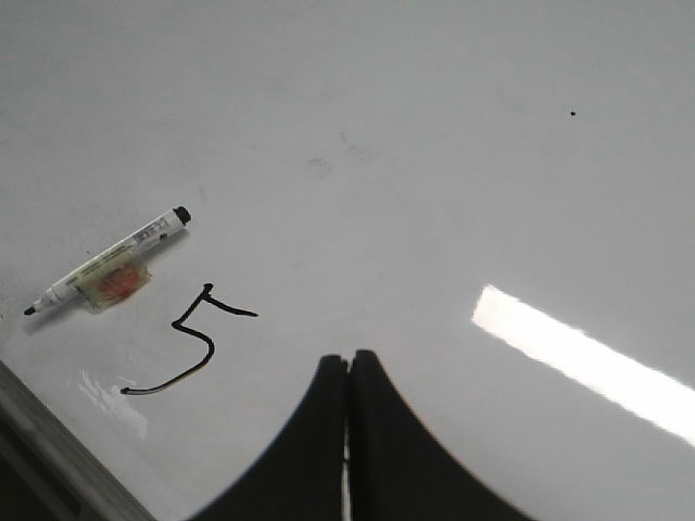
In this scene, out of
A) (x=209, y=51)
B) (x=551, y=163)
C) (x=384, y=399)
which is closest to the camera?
(x=384, y=399)

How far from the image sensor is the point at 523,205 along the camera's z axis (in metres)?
0.38

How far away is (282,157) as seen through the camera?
44.5cm

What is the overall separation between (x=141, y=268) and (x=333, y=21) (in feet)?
0.96

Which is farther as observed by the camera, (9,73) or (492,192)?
(9,73)

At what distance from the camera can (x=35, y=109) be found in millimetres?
519

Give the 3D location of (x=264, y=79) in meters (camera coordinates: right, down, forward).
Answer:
(-0.080, -0.156, 0.490)

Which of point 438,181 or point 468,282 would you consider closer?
point 468,282

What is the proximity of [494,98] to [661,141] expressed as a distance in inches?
4.96

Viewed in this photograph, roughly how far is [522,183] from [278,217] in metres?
0.19

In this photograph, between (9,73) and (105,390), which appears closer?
(105,390)

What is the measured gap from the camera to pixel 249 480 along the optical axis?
2.73 inches

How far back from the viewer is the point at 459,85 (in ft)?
1.47

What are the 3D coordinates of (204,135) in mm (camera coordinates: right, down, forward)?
(-130, -101, 472)

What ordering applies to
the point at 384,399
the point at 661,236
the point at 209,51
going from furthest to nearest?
1. the point at 209,51
2. the point at 661,236
3. the point at 384,399

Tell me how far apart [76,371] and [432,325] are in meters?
0.25

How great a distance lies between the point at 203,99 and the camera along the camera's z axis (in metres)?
0.49

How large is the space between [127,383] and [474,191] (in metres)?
0.28

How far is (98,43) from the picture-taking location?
55.0 cm

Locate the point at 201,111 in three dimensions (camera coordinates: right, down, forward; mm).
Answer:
(-137, -125, 486)

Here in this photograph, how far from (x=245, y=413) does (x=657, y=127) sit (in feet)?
1.17

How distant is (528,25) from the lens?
467 millimetres

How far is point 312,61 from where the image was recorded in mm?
490
